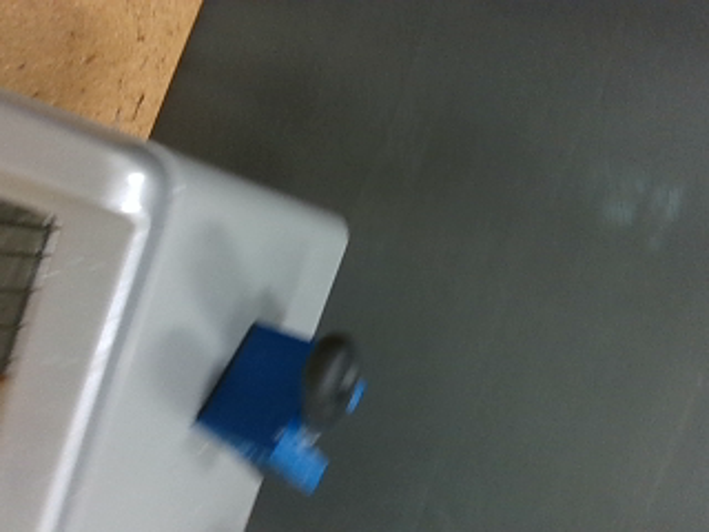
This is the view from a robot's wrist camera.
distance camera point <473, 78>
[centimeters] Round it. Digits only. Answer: 52
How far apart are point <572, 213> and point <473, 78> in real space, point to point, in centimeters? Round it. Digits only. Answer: 13
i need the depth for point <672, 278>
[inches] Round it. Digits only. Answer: 18
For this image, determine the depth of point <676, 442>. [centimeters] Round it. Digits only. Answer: 46
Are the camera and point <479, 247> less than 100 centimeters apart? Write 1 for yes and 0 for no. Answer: 1
